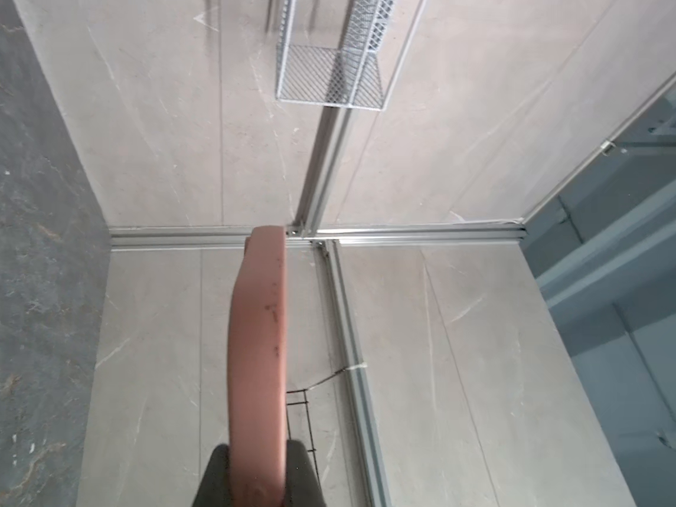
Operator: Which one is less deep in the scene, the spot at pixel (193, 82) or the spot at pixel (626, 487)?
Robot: spot at pixel (193, 82)
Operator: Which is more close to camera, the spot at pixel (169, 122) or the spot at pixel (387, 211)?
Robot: spot at pixel (169, 122)
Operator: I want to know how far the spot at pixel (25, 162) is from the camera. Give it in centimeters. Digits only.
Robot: 38.4
